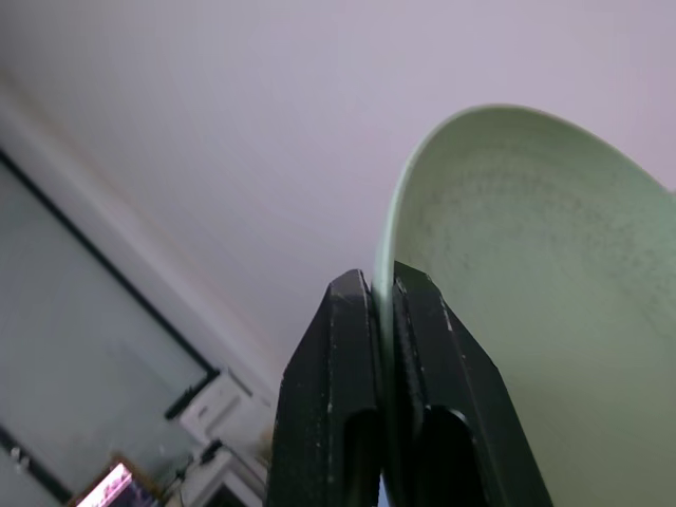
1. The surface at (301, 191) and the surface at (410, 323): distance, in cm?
Roughly 87.7 cm in a straight line.
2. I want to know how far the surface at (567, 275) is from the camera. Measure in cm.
Its depth is about 17.1 cm.
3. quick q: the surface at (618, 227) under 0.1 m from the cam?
no
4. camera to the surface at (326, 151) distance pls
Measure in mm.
Looks like 842 mm.
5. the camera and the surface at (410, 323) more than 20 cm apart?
no
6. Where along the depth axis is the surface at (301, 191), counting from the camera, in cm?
Close to 93.1 cm.
